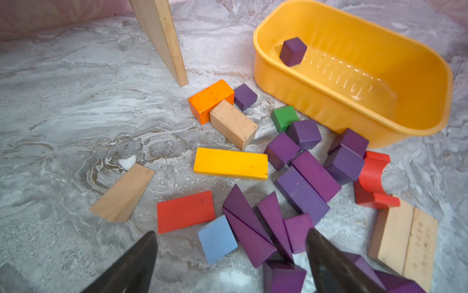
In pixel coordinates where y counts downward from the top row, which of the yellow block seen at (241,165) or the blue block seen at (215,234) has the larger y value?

the blue block

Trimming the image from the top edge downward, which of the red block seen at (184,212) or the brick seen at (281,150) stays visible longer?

the red block

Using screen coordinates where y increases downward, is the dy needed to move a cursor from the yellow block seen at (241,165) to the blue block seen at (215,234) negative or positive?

positive

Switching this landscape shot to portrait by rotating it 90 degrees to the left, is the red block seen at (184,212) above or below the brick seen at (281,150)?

below

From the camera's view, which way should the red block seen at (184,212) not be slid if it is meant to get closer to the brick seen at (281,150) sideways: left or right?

left

